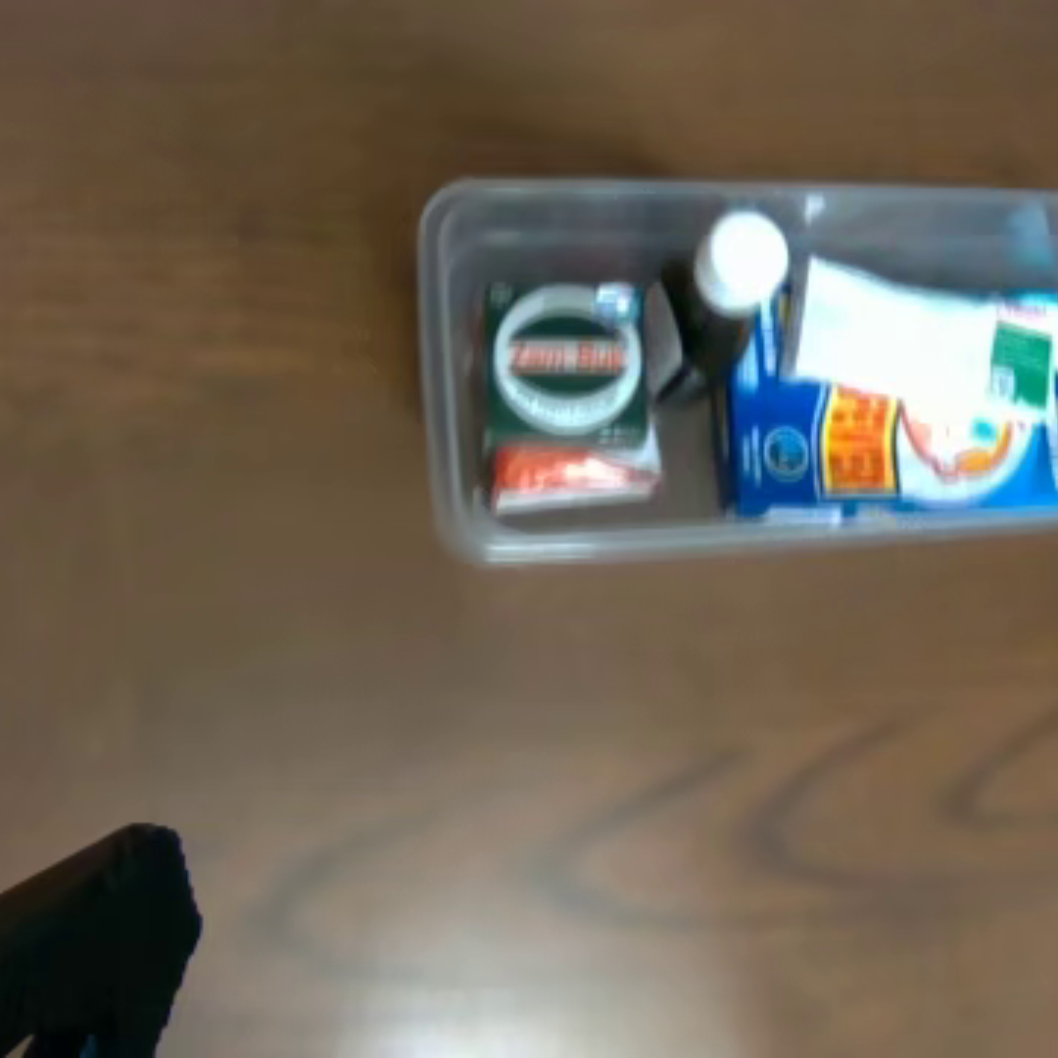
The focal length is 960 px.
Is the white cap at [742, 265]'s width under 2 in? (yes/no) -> Yes
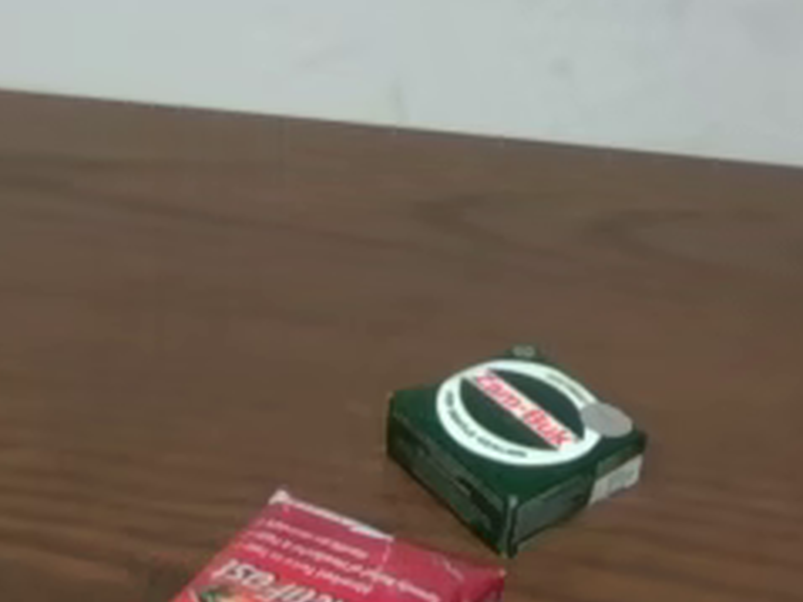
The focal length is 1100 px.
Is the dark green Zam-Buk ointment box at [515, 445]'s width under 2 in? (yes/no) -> No
